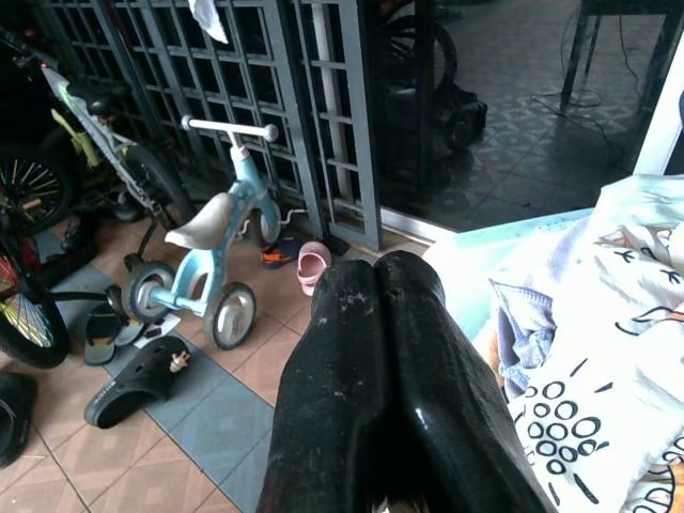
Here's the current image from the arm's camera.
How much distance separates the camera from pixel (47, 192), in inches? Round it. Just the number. 53
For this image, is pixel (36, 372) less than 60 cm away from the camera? no
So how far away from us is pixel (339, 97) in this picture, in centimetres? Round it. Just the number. 100
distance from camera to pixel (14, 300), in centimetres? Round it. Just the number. 102
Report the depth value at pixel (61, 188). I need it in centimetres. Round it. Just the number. 137
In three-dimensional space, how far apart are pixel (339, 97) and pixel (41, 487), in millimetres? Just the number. 1030
